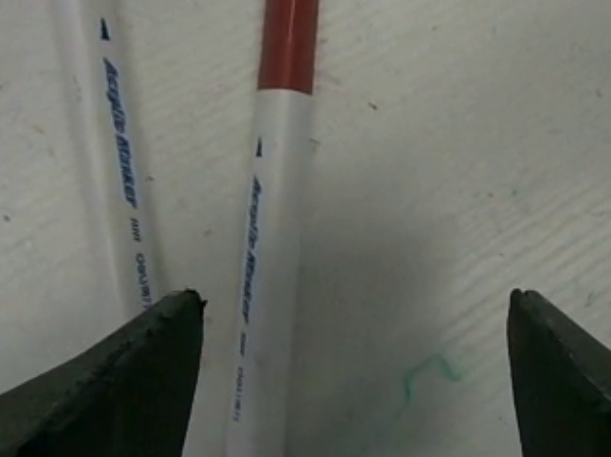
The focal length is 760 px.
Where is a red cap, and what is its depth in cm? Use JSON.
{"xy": [289, 31], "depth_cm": 17.0}
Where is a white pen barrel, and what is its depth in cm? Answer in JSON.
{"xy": [276, 196], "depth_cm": 17.5}
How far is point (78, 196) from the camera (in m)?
0.173
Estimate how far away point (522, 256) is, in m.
0.189
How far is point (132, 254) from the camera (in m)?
0.167
